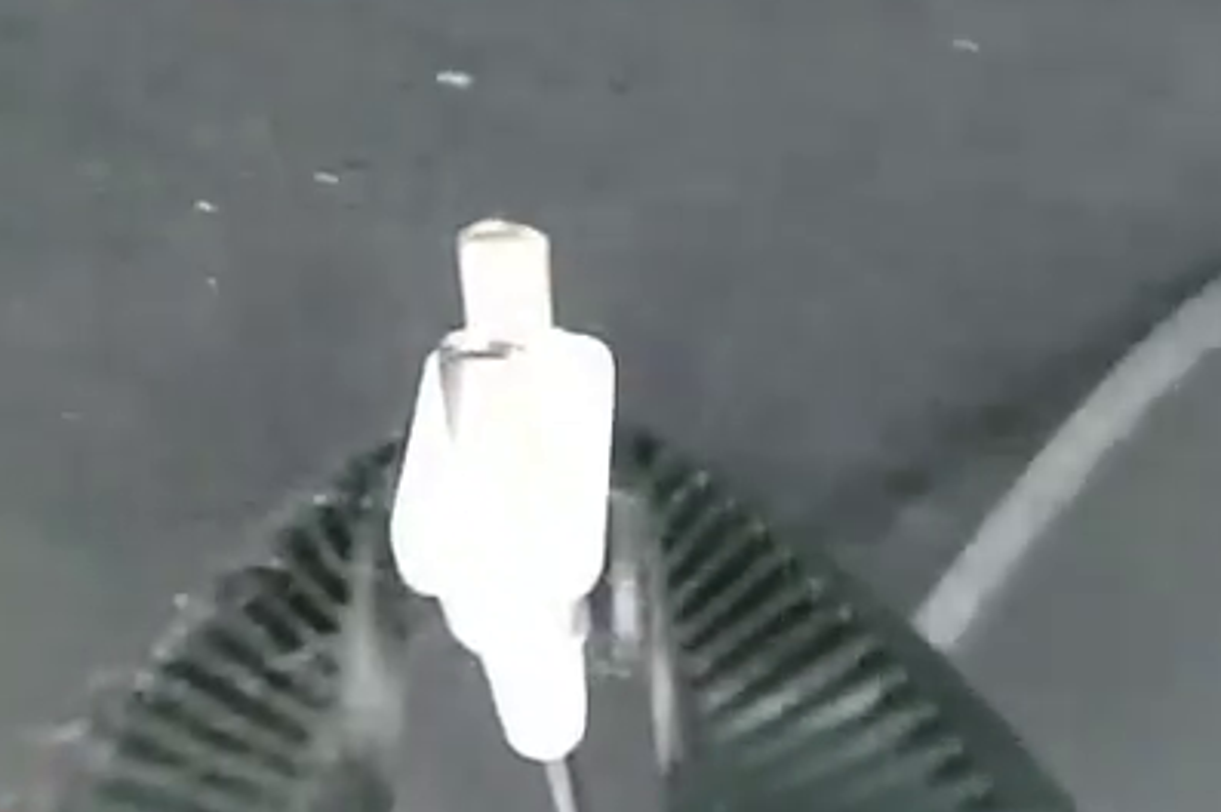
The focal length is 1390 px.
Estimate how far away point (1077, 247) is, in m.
0.153
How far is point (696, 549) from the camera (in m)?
0.109
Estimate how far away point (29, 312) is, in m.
0.155
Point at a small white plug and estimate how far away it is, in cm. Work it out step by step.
Position in the image: (505, 453)
Edge pixels: (402, 477), (607, 501)
Size in pixels = sqrt((607 - 402)^2 + (501 - 477)^2) = 206 px
True size: about 1.7 cm
Distance = focal length * true size / size in pixels = 1390 * 1.7 / 206 = 11.5 cm
